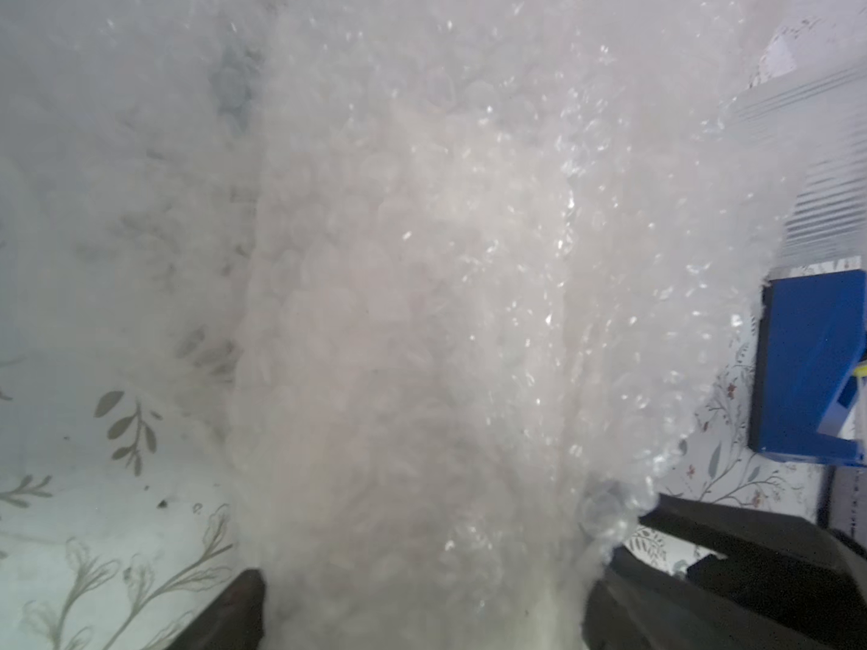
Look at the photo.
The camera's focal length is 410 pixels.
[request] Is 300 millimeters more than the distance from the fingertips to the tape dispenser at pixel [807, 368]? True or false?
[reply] False.
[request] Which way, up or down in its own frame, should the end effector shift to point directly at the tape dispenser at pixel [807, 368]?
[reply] Down.
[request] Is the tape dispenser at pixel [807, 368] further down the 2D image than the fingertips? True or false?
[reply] False.
